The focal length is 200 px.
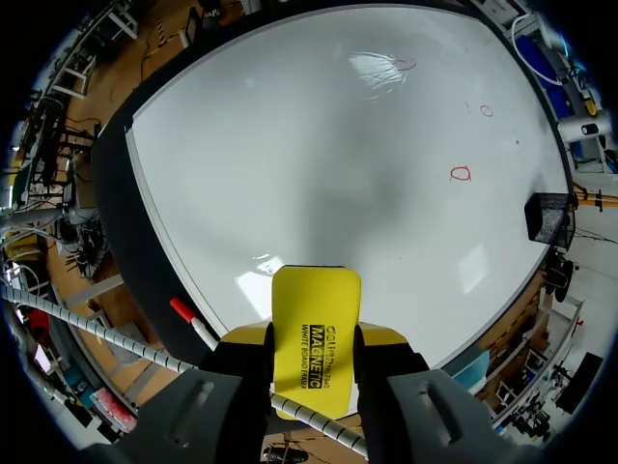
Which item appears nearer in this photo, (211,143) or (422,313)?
(211,143)

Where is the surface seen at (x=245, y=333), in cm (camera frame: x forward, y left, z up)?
(8.4, 3.2, -4.5)

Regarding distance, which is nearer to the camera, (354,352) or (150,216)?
(354,352)

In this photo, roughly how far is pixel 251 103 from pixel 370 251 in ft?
0.683

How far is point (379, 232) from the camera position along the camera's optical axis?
20.4 centimetres

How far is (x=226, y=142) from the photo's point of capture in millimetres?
189

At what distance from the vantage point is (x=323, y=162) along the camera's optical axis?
194mm

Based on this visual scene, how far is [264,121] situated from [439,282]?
27.7cm

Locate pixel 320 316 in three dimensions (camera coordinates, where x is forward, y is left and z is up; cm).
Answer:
(9.6, -0.3, -4.0)

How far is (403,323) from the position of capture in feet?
0.718

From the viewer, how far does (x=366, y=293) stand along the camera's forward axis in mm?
212

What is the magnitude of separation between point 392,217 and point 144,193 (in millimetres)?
305

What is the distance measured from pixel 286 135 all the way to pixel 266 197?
0.068m

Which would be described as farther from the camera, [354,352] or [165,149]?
[165,149]

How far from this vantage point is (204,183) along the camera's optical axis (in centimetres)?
19.4

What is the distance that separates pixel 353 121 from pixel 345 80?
0.057 meters

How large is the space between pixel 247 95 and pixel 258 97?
0.046 feet

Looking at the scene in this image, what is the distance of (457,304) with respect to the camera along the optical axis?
0.219 m

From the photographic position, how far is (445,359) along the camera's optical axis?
233mm

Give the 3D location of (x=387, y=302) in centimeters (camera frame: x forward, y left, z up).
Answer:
(21.4, -8.4, -7.5)

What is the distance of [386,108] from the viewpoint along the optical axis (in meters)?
0.187
